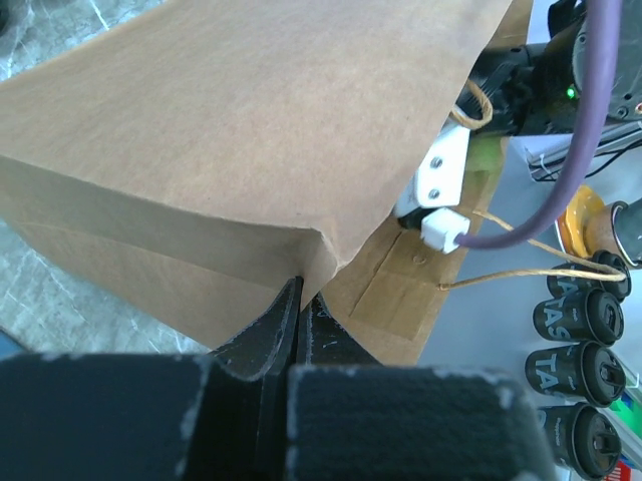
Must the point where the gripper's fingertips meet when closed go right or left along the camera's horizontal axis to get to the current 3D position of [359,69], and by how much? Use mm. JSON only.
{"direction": "right", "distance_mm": 24}

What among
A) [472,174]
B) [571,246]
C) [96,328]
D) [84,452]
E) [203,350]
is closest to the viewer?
[84,452]

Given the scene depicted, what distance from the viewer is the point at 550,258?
72.1 centimetres

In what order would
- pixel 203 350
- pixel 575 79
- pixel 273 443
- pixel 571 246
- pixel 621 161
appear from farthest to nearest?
pixel 621 161, pixel 571 246, pixel 203 350, pixel 575 79, pixel 273 443

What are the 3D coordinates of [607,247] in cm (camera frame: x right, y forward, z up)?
(51.4, 69.4, -0.7)

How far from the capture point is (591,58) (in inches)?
4.14

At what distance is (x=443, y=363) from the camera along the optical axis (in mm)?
523

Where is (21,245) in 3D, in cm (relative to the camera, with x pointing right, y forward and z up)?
(-24.5, 31.8, -0.2)

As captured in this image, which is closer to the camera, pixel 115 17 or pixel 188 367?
pixel 188 367

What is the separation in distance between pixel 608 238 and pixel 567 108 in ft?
2.051

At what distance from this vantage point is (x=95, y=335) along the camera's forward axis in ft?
1.081

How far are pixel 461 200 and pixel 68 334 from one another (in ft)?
1.083

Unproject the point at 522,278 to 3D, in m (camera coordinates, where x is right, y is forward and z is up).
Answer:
(0.345, 0.664, -0.060)

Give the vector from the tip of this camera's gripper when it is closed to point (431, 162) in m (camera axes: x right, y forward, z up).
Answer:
(0.060, 0.038, 0.056)

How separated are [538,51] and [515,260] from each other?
497mm

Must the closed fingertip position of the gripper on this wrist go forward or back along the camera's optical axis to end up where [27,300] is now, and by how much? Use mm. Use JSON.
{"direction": "forward", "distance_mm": 162}

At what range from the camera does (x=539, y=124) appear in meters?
0.243

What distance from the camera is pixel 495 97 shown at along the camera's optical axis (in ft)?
0.774

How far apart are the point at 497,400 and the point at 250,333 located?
70 mm

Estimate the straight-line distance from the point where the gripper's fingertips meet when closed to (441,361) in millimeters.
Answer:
432

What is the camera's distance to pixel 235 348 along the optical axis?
84 mm

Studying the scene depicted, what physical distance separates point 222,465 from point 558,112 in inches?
9.63

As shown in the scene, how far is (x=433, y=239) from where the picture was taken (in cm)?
20.8

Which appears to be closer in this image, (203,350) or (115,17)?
(203,350)

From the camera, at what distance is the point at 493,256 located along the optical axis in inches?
25.01

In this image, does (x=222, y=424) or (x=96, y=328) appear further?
(x=96, y=328)

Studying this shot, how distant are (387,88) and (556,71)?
94 millimetres
